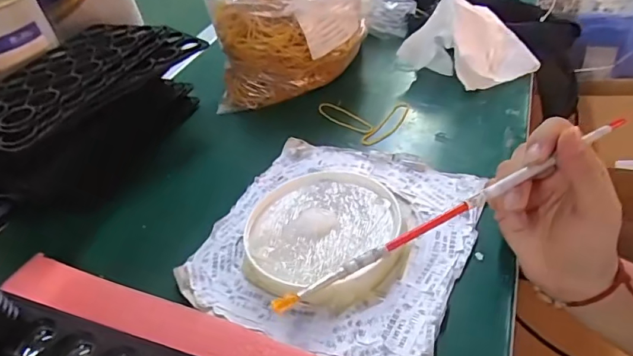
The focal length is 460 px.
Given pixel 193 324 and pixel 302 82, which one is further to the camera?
pixel 302 82

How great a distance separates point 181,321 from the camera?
313mm

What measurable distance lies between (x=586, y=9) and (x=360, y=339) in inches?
53.92

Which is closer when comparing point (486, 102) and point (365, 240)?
point (365, 240)

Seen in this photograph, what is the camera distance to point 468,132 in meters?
0.442

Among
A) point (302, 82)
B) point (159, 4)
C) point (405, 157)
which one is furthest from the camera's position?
point (159, 4)

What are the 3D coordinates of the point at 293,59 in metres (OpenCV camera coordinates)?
(-0.024, -0.125, 0.492)

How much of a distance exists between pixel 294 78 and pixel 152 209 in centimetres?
20.2

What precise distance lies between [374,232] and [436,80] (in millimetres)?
252

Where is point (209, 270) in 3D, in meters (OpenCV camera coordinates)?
(-0.082, 0.071, 0.355)

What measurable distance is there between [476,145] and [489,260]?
0.139m

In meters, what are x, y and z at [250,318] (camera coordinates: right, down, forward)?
(-0.045, 0.097, 0.316)

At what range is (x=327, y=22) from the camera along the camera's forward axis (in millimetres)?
483

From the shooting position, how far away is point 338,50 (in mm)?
508

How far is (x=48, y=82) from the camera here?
0.430m

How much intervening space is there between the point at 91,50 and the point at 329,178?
10.80 inches

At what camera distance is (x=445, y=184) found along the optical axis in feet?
1.250

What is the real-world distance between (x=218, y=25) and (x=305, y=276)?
31.0 cm

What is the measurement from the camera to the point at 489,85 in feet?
1.586

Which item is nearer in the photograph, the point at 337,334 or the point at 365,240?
the point at 337,334

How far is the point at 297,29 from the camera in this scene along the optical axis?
0.479 meters

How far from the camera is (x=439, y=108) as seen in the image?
1.568 feet

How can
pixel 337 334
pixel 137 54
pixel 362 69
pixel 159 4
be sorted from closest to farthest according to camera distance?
pixel 337 334, pixel 137 54, pixel 362 69, pixel 159 4
